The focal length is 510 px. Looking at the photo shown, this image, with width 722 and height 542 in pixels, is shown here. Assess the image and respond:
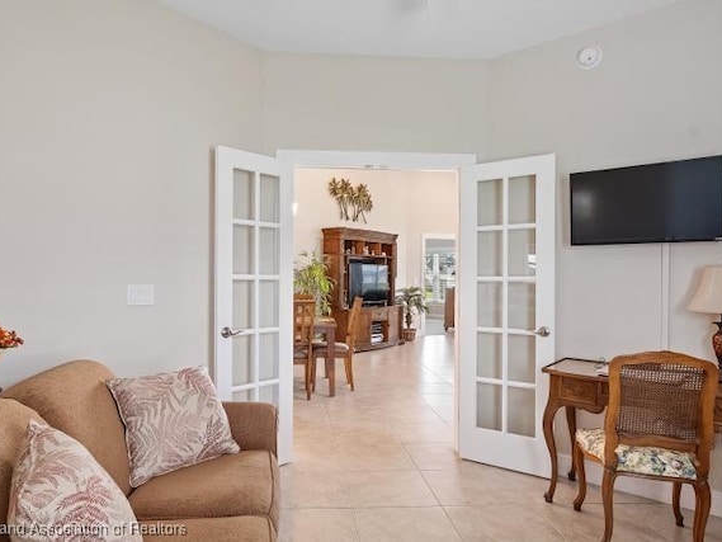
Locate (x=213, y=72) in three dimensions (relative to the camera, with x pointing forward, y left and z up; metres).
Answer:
(3.40, 0.99, 1.33)

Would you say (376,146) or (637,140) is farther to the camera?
(376,146)

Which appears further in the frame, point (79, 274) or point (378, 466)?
point (378, 466)

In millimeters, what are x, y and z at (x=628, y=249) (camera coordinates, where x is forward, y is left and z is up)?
(3195, -1687, 136)

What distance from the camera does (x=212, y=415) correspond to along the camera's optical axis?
2366 mm

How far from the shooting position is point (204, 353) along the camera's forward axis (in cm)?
335

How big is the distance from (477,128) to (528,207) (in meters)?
0.74

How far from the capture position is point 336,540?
258cm

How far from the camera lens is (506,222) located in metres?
3.57

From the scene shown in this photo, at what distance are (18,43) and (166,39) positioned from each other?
2.87ft

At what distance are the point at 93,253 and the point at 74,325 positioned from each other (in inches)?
15.7

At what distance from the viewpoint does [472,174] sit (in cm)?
371

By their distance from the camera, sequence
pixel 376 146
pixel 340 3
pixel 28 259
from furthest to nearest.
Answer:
pixel 376 146, pixel 340 3, pixel 28 259

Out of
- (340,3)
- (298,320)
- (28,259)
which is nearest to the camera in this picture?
(28,259)

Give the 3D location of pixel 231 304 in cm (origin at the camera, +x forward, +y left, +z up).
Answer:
(337, 86, -22)

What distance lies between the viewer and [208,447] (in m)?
2.33

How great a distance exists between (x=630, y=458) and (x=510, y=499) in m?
0.86

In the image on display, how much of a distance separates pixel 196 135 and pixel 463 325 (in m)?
2.28

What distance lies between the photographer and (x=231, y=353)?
340 cm

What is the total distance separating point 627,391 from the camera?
2424mm

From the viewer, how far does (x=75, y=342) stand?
2695mm

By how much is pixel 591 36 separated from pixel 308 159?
2.08m

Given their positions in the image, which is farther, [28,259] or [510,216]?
[510,216]
